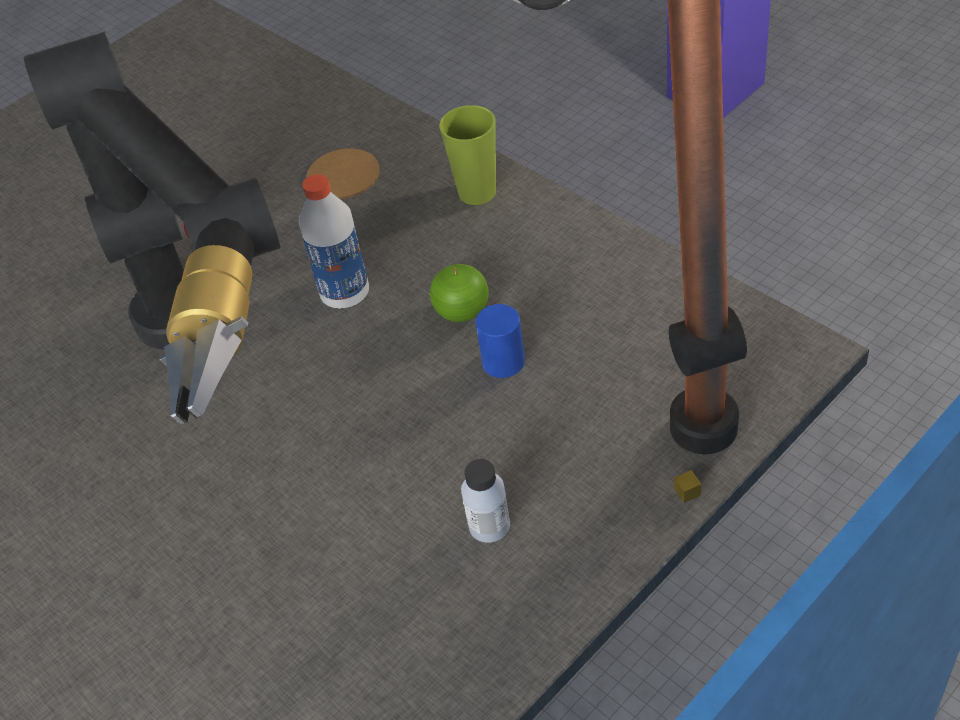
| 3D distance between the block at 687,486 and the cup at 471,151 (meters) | 0.5 |
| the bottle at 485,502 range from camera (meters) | 1.3 |
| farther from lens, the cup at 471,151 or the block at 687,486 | cup |
